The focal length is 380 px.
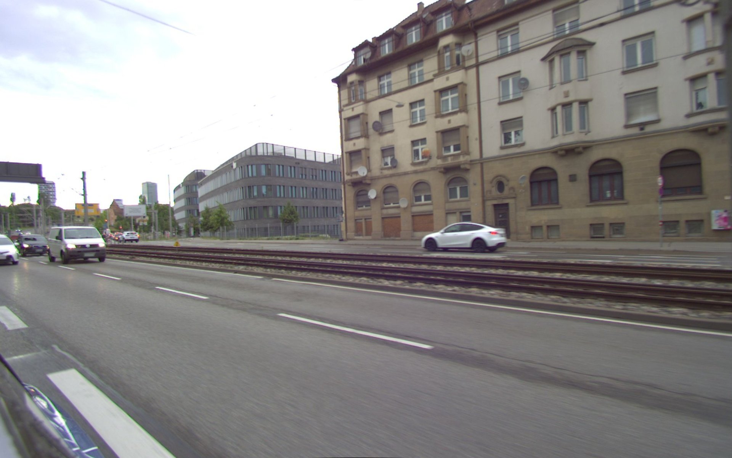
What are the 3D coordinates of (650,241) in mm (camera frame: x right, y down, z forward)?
(16825, 791, 22037)

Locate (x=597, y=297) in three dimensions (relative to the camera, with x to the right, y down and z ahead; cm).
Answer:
(459, 130, 735)

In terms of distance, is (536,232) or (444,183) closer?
(536,232)

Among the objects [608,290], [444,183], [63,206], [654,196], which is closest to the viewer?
[608,290]

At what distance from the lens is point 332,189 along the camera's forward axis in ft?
259

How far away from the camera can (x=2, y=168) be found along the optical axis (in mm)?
29097

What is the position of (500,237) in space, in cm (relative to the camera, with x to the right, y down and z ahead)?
(703, 47, 1909)

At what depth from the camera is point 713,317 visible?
549 cm

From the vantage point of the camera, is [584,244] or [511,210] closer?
[584,244]

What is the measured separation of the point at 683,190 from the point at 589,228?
499cm

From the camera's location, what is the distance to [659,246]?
66.2 feet

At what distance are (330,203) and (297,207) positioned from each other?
893 centimetres

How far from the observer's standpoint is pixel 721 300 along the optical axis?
22.7 feet

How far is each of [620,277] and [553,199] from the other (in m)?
17.9

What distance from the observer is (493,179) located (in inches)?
1107

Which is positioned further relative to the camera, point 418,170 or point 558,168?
point 418,170

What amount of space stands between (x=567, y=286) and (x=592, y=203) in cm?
1851

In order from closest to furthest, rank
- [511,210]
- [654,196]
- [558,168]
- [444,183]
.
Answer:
[654,196] < [558,168] < [511,210] < [444,183]

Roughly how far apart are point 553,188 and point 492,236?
9.59 m

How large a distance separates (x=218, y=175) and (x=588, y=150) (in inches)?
2782

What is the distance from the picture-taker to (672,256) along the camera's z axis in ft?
51.6

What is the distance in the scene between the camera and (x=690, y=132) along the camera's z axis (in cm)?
2096

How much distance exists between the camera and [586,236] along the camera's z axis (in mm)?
24380
